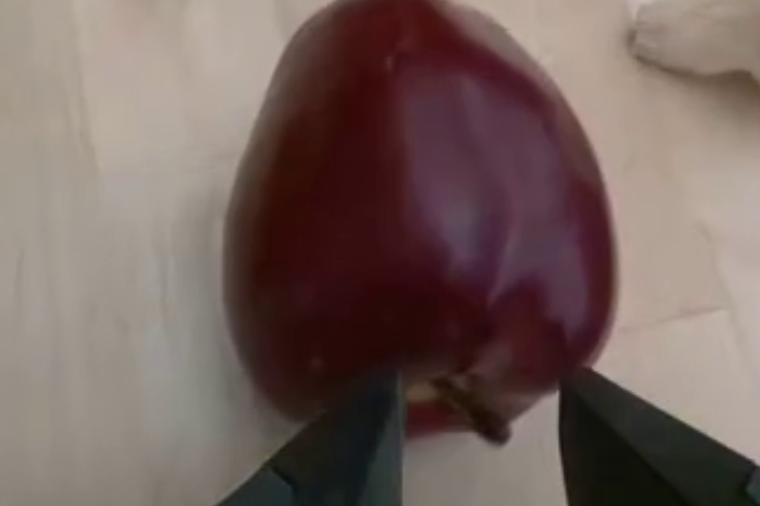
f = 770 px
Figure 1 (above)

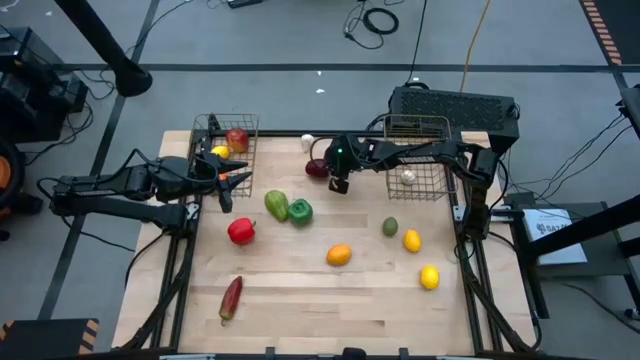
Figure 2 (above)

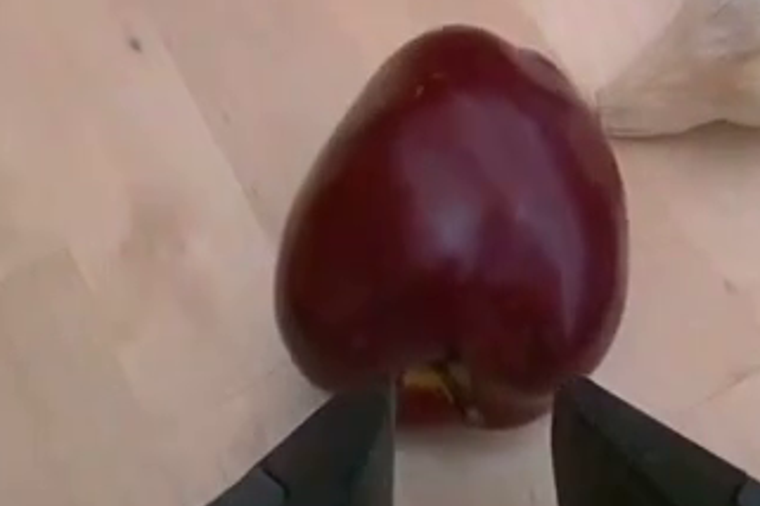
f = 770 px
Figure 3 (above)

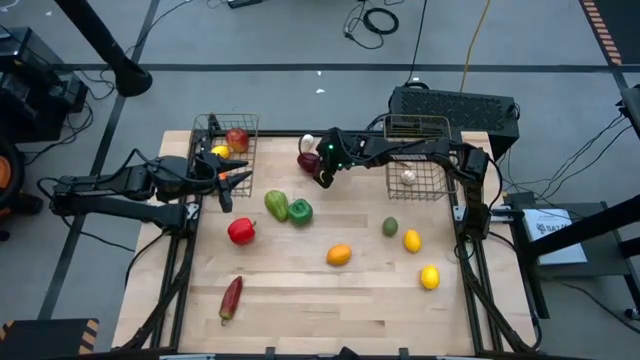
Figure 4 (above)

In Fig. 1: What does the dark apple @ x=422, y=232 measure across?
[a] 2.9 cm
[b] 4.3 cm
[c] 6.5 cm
[c] 6.5 cm
